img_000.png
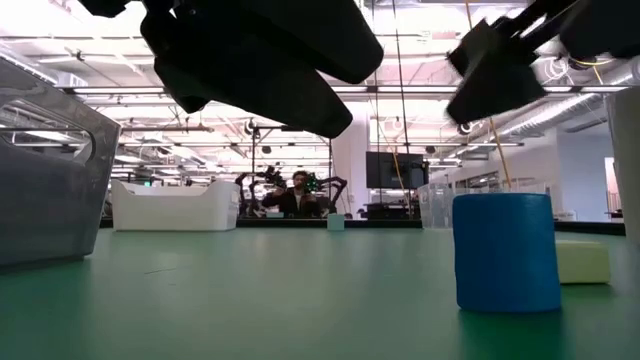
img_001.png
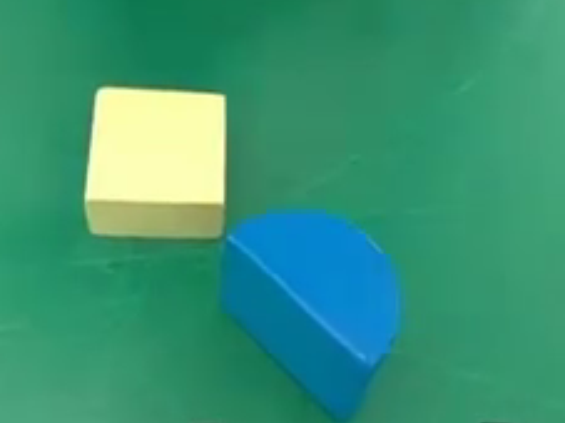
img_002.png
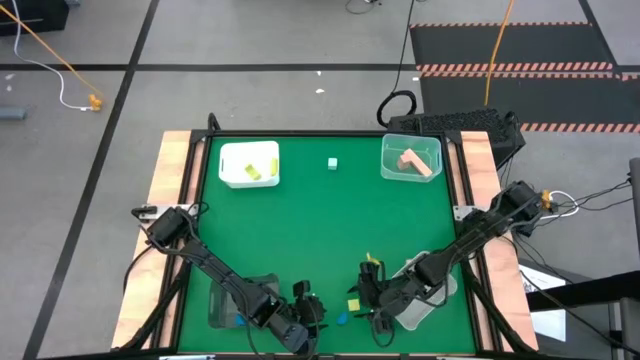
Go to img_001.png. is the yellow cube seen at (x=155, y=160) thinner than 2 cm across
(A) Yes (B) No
(B) No
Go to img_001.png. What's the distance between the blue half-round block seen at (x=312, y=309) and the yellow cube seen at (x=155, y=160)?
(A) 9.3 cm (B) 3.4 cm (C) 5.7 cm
(C) 5.7 cm
